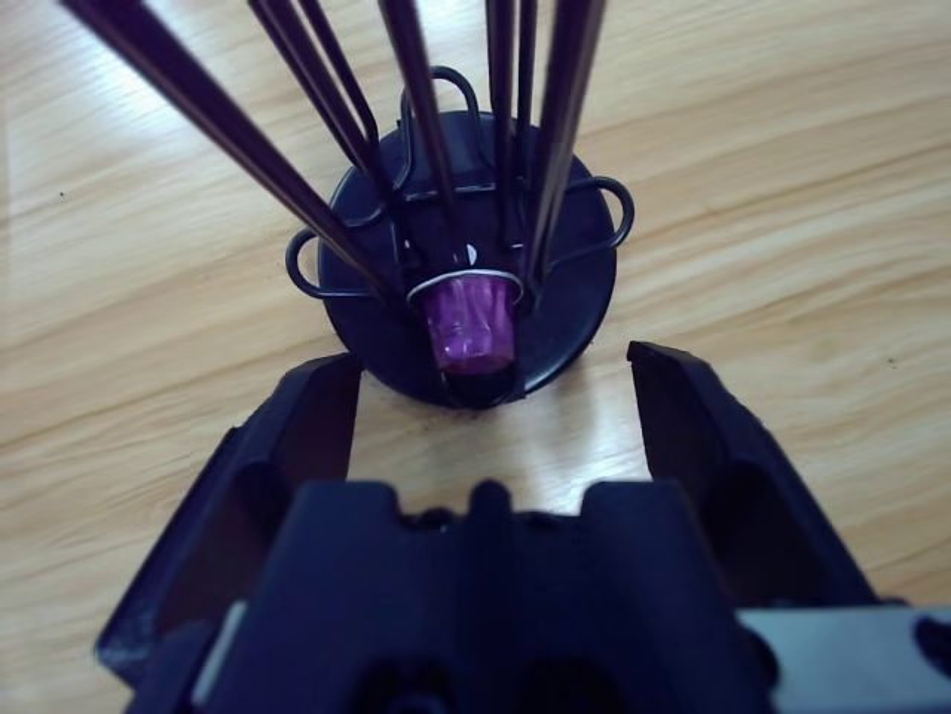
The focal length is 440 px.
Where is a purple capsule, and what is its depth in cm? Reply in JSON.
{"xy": [470, 325], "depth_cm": 12.9}
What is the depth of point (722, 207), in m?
0.170
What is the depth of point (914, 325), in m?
0.165
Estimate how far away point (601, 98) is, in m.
0.174
